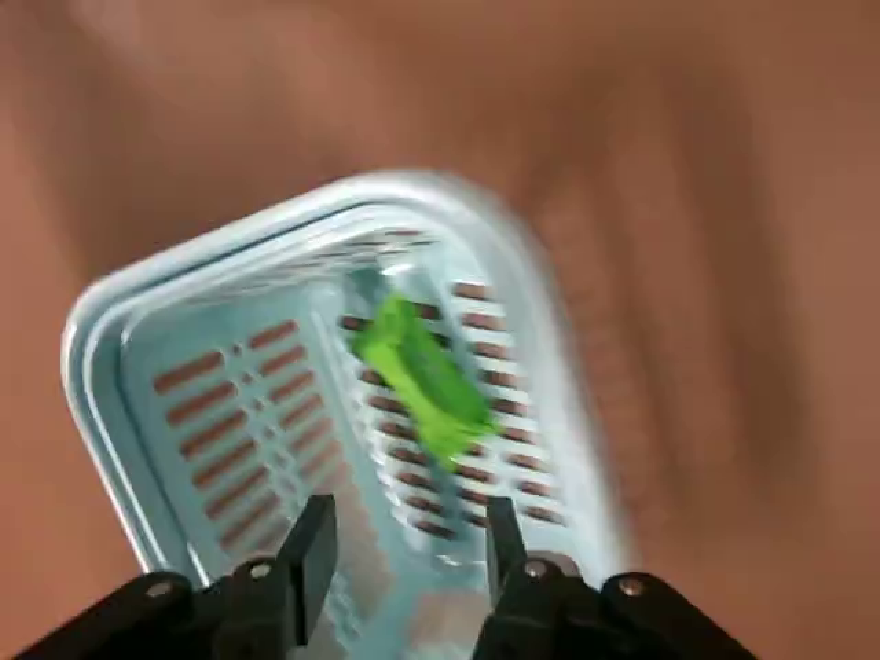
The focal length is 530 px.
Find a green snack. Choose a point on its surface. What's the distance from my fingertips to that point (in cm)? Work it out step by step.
Where the fingertips would meet: at (412, 518), depth ≈ 15.6 cm
Green snack: at (450, 413), depth ≈ 34.3 cm
Ahead = object depth - fingertip depth = 34.3 - 15.6 = 18.7 cm
Right of the fingertips ≈ 1.4 cm
Down from the fingertips ≈ -0.3 cm
Total distance = sqrt(ahead^2 + right^2 + down^2) = sqrt(18.7^2 + 1.4^2 + (-0.3)^2) = 18.8 cm
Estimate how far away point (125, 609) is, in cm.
9.5
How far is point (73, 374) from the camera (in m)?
0.237
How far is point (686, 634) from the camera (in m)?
0.086
